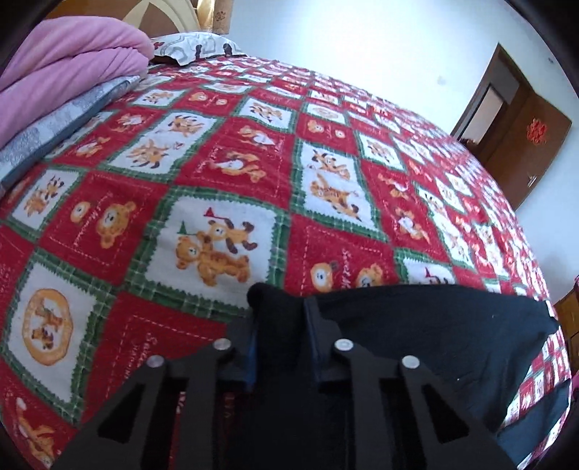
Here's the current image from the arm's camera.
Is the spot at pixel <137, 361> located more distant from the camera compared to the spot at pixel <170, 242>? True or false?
False.
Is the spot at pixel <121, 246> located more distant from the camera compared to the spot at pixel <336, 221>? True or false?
False.
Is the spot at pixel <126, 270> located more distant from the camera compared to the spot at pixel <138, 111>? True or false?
False.
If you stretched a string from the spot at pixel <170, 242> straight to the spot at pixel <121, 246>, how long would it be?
3.4 centimeters.
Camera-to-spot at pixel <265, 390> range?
8.6 centimeters.
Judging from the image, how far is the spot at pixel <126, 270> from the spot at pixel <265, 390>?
9.9 centimeters.
